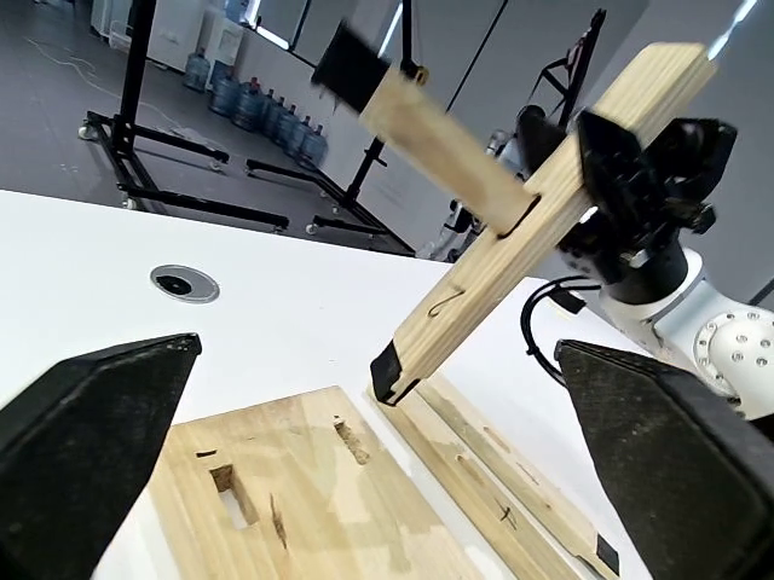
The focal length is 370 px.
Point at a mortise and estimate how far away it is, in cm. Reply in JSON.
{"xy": [351, 440], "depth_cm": 26.0}
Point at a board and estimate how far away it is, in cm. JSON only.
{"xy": [327, 506], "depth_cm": 21.1}
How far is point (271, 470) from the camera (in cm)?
21.3
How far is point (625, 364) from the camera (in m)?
0.072
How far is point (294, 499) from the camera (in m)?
0.205
